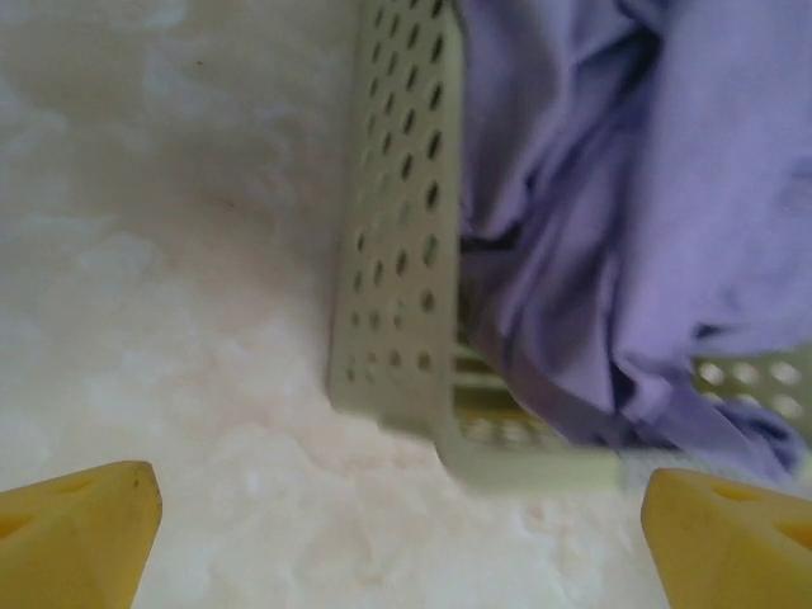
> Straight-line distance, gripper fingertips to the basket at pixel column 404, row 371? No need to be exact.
My estimate: 4 centimeters.
